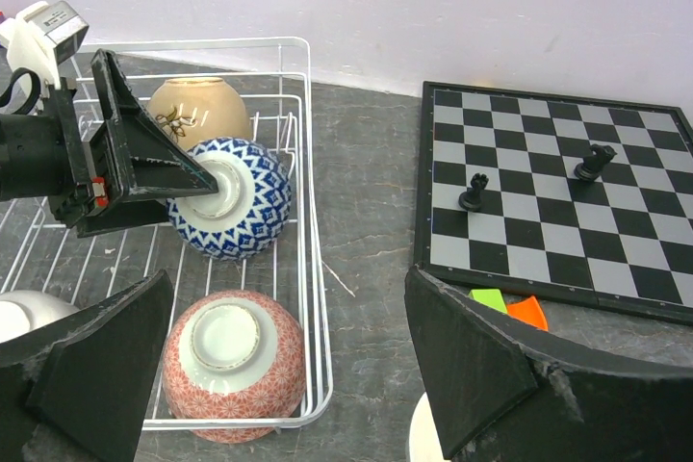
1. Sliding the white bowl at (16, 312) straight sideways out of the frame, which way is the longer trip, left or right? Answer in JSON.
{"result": "right"}
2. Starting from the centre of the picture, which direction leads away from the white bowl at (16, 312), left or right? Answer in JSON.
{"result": "right"}
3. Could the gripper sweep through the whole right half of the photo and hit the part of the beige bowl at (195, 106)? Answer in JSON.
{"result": "no"}
